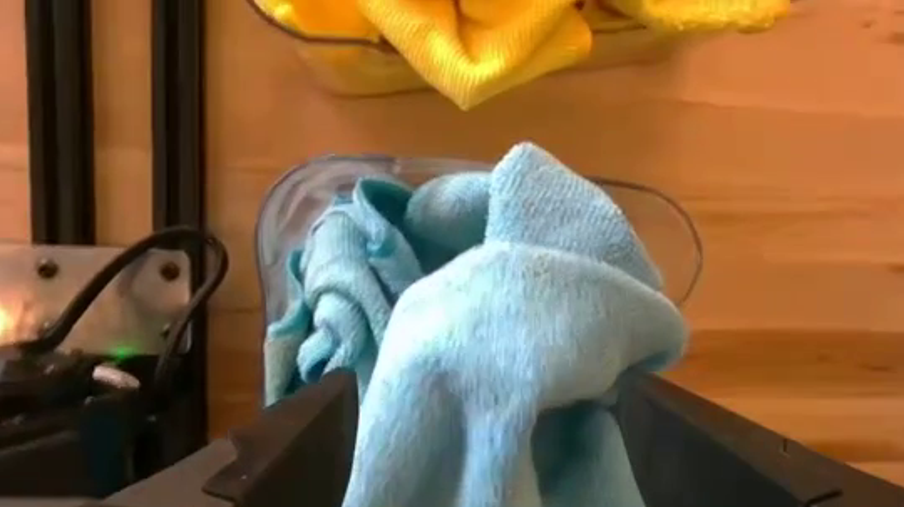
<question>please estimate depth for the cloth at pixel (521, 24)
Answer in cm. Round it. Digits only.</question>
<answer>21</answer>
<question>For alignment with the cloth at pixel (521, 24), would you move the gripper left or right?</question>
<answer>right</answer>
<question>State the up/down offset of the cloth at pixel (521, 24) from the gripper's pointing line in the gripper frame. Answer in cm. Round it.</question>
<answer>9 up</answer>
